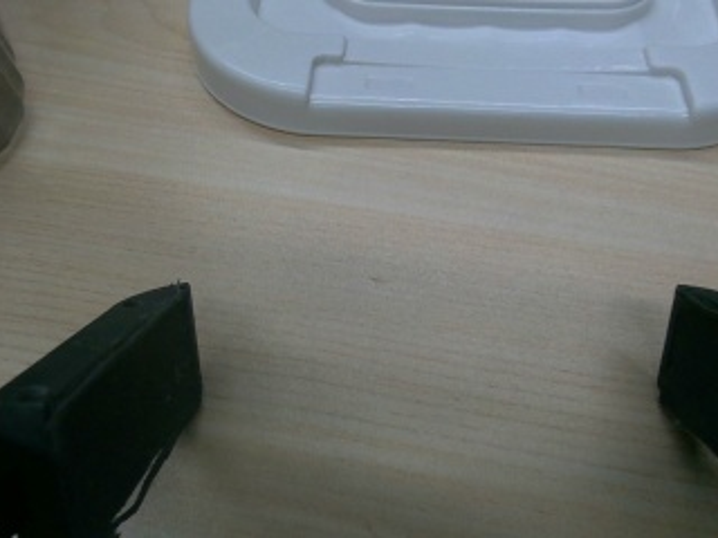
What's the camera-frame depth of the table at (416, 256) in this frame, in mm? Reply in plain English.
Along the camera's viewing axis, the table at (416, 256) is 111 millimeters out.
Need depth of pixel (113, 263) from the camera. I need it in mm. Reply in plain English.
Along the camera's viewing axis, pixel (113, 263) is 114 millimeters out.
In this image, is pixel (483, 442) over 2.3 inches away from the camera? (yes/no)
Yes
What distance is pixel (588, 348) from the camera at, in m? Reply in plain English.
Pixel (588, 348) sits 0.099 meters from the camera.
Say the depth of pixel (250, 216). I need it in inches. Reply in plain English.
Looking through the camera, pixel (250, 216) is about 4.7 inches away.
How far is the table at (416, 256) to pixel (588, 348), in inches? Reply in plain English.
The actual distance between the table at (416, 256) and pixel (588, 348) is close to 1.6 inches.
